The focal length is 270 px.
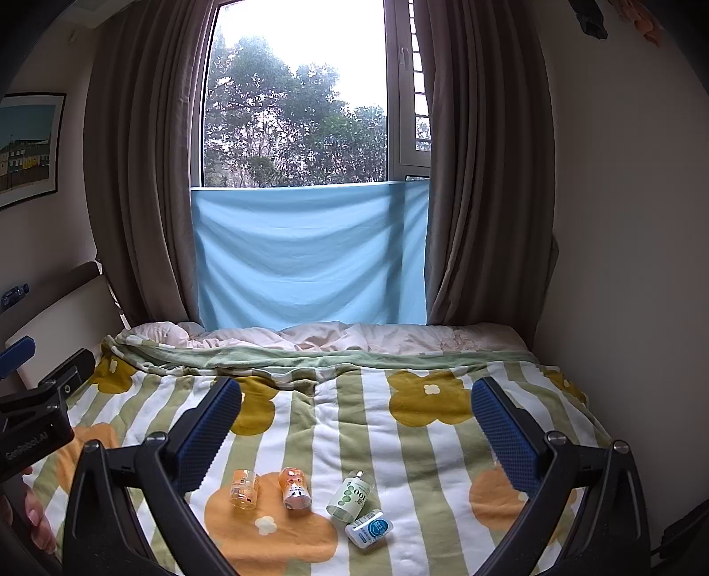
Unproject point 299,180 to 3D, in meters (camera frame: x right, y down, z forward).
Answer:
(-0.237, -0.517, 1.061)

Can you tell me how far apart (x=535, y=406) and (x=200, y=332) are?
1291 millimetres

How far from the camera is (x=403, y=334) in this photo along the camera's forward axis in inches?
40.45

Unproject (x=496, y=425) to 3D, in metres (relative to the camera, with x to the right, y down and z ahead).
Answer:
(0.056, 0.048, 0.089)

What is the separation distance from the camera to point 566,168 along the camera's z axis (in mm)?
714

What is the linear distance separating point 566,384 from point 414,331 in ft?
2.027

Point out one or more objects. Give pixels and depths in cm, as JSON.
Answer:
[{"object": "blanket", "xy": [336, 434], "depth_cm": 62.1}]

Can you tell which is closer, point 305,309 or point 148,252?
point 148,252

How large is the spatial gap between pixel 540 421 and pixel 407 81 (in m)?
1.293

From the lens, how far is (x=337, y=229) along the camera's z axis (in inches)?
44.30

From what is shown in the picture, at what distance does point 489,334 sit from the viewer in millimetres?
1015

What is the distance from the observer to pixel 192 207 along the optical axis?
3.331ft

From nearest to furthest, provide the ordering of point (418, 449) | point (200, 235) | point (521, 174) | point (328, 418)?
1. point (418, 449)
2. point (328, 418)
3. point (521, 174)
4. point (200, 235)

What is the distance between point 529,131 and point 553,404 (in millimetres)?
968

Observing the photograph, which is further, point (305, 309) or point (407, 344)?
point (305, 309)

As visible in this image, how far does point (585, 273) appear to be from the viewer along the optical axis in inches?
28.56

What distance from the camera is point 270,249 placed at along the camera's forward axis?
1.137 metres

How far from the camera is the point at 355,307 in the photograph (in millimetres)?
1268
